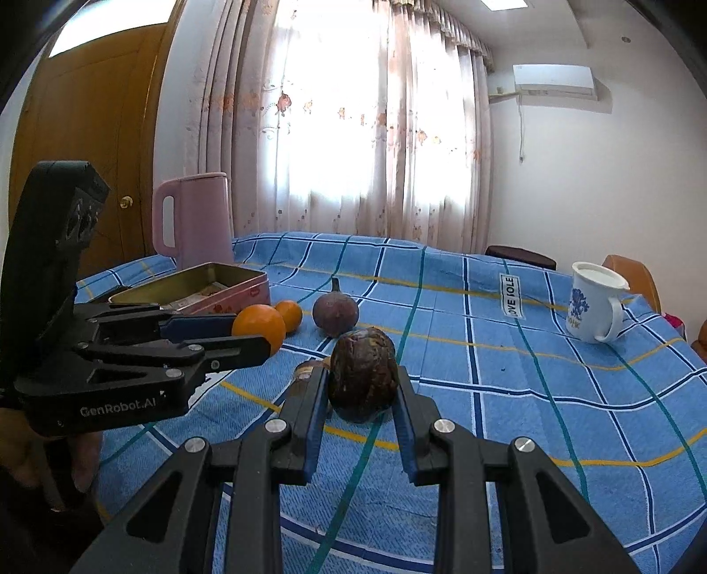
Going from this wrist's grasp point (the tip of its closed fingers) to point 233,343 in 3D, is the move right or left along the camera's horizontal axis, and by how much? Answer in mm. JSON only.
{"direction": "left", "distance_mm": 67}

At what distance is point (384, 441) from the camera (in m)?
0.166

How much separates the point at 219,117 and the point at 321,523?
127.5 cm

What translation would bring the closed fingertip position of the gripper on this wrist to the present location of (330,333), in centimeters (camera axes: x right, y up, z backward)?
(-2.9, 0.5, -16.0)

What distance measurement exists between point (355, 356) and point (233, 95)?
1.300 meters

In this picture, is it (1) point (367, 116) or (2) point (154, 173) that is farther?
(1) point (367, 116)

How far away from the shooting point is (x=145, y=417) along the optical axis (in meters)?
0.070

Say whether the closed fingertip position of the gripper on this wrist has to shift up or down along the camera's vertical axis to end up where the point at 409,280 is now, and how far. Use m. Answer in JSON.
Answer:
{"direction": "up", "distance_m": 0.077}

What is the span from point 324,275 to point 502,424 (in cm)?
38.8

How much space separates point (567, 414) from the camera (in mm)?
166

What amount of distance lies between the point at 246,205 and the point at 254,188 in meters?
0.085

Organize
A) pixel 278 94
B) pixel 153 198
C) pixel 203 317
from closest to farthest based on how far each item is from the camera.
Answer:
pixel 203 317 < pixel 153 198 < pixel 278 94

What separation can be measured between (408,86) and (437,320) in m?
1.726

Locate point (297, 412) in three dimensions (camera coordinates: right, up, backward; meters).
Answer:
(-0.019, -0.036, -0.083)

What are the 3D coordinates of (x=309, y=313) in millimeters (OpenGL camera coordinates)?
(-60, -13, -346)

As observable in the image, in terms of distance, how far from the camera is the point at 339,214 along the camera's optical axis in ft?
4.556

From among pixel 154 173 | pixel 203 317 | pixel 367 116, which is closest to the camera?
pixel 203 317

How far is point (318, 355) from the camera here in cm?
25.9

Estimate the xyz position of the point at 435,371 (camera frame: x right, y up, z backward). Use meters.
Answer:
(0.073, -0.062, -0.239)

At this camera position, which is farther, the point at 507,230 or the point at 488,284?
the point at 507,230

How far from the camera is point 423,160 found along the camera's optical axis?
5.334ft

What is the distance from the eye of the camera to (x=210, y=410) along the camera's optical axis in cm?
17.6

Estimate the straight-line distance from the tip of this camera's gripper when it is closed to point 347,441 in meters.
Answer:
0.066

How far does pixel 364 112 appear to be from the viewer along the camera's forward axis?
1257mm

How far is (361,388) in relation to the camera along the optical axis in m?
0.097

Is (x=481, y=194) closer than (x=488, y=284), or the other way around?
(x=488, y=284)

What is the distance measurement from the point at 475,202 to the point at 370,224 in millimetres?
1170
